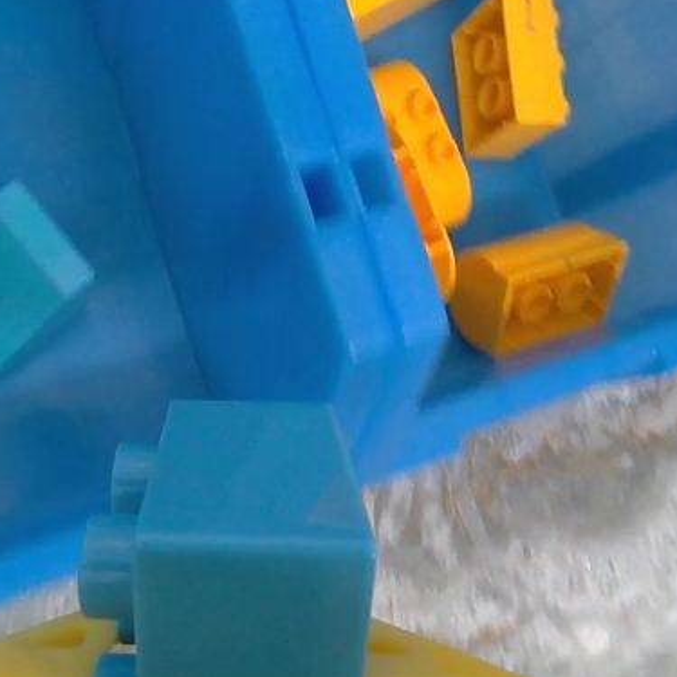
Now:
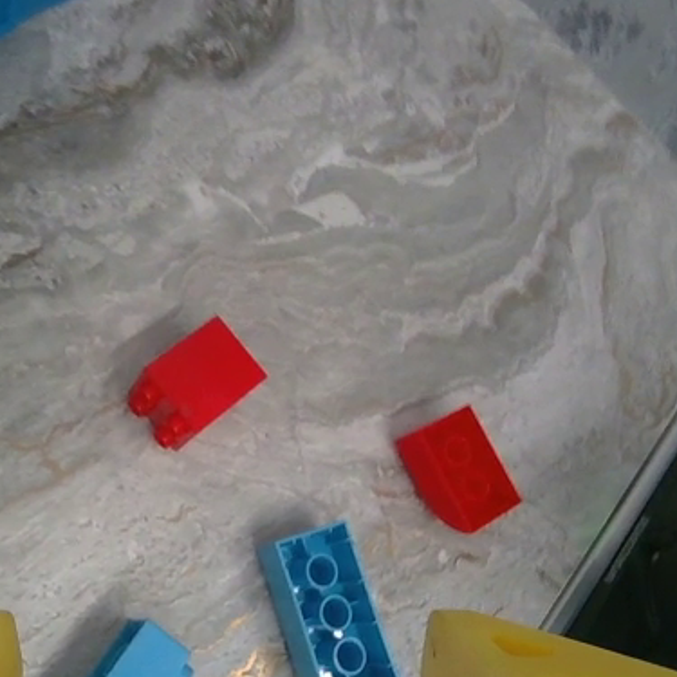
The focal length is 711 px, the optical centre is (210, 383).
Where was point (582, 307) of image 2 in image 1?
out of view
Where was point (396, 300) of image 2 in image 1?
out of view
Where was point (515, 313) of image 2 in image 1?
out of view
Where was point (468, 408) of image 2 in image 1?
out of view
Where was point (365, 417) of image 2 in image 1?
out of view
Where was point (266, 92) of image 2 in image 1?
out of view
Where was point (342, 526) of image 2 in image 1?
out of view
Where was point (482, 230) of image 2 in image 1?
out of view
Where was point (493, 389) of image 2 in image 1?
out of view
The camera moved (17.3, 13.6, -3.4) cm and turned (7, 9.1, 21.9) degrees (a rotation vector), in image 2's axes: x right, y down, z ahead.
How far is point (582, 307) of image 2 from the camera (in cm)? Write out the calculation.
In image 1: out of view, so can't triangulate
Depth ~ 37.9 cm
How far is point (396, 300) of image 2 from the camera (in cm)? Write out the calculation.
In image 1: out of view, so can't triangulate
Depth ~ 34.3 cm
